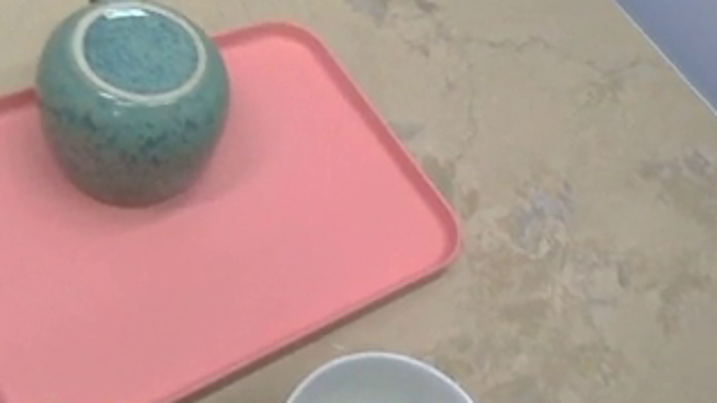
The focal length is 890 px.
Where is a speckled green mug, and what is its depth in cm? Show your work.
Location: (130, 76)
Edges: (84, 189), (172, 12)
Size in the image = √((172 - 84)² + (189 - 12)²) = 198 px
Real size ≈ 11.1 cm
Distance from the camera = focal length · real size / size in the image = 890 · 11.1 / 198 = 49.9 cm
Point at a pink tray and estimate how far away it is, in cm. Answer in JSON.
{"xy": [101, 310], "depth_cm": 49.1}
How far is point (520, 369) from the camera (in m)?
0.559
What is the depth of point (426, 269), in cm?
57.0
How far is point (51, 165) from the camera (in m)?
0.525
